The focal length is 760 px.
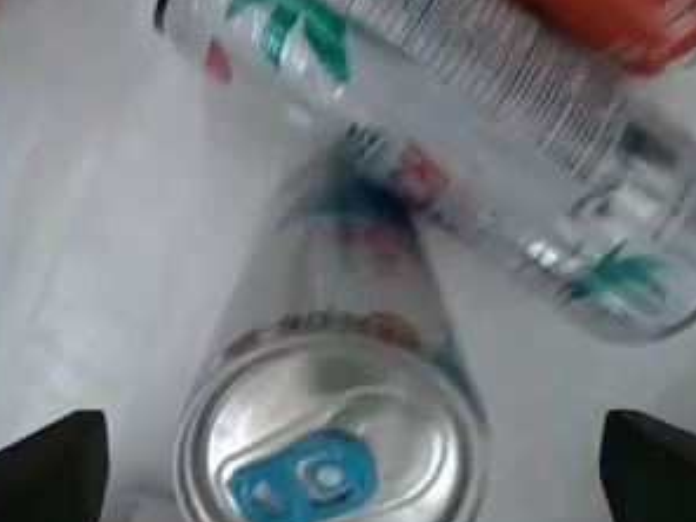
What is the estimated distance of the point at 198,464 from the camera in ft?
0.417

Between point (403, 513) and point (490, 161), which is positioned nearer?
point (403, 513)

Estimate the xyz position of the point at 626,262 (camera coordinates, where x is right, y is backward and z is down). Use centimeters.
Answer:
(7.0, -20.1, 0.1)

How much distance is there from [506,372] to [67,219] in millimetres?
160

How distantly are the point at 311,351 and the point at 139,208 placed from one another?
0.480ft

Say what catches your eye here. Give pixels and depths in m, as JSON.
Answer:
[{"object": "upright slim can", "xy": [328, 464], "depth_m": 0.126}]

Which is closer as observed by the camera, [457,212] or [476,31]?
[476,31]

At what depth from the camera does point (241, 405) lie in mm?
124

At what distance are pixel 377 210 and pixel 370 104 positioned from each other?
2.7 cm

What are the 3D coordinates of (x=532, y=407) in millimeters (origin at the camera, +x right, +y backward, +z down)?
(65, -274, 52)

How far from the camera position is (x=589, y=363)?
0.268m

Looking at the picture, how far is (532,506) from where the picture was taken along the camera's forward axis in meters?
0.288

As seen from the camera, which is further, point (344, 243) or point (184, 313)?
point (184, 313)

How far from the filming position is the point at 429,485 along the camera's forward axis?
0.131 meters

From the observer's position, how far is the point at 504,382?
27.1 centimetres

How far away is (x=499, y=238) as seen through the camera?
20.6 centimetres

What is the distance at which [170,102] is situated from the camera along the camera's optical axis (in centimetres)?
23.9

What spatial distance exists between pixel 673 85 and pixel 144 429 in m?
0.210
